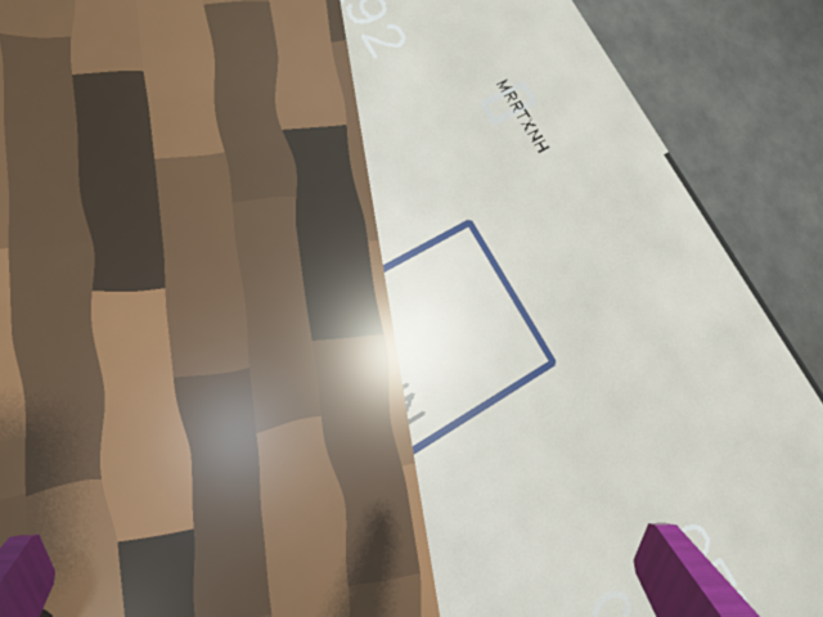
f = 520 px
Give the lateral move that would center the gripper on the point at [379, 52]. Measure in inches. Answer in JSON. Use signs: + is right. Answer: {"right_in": 0.7}
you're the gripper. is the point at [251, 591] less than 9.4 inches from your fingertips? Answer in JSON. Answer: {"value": true}
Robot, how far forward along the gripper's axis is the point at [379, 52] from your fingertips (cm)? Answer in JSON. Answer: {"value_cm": 20.0}
